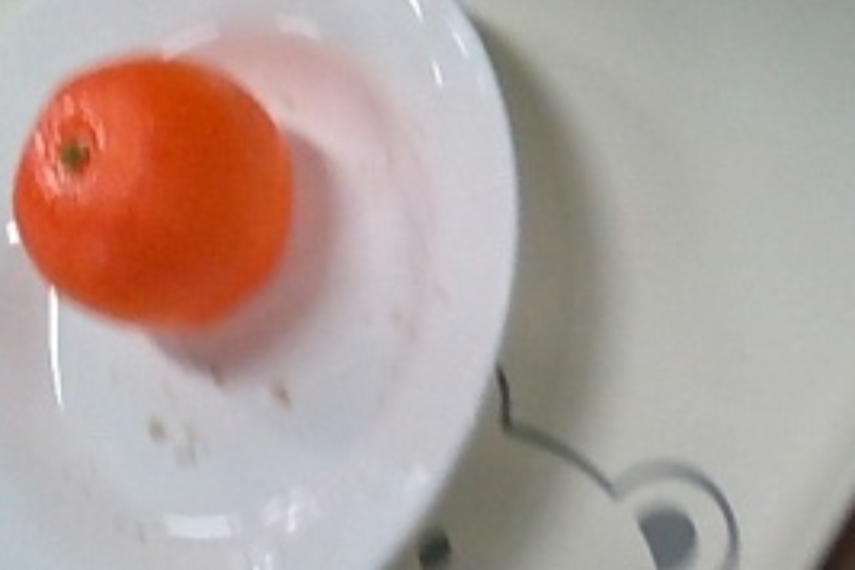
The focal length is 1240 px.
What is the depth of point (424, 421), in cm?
31.3
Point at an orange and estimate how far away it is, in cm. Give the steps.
Location: (155, 177)
Endpoints: (25, 146), (287, 233)
Size in pixels = √((287 - 25)² + (233 - 146)²) = 276 px
True size ≈ 7.0 cm
Depth = focal length × true size / size in pixels = 1240 × 7.0 / 276 = 31.4 cm
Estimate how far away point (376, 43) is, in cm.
33.1
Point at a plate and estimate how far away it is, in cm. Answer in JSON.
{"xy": [132, 513], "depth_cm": 37.0}
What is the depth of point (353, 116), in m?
0.34
